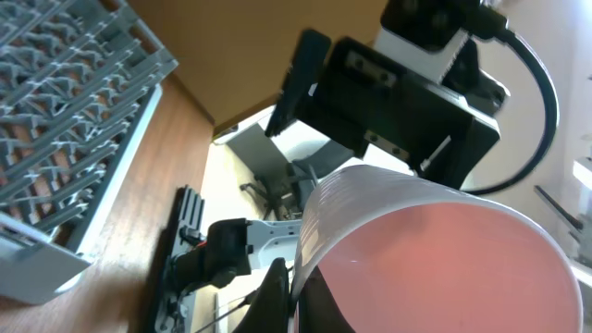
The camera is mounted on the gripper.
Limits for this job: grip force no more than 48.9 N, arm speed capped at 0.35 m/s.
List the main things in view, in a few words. pink cup, slotted rack, robot arms, wooden table
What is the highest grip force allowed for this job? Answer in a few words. 48.9 N
Estimate how far from the lens the point at (76, 295) is. Measure in mm. A rough figure will do. 371 mm
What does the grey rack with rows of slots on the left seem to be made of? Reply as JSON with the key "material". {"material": "metal"}
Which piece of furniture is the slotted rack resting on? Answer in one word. table
Camera-wise, the point at (31, 43) or the cup wall @ (435, 269), which is closer? The cup wall @ (435, 269)
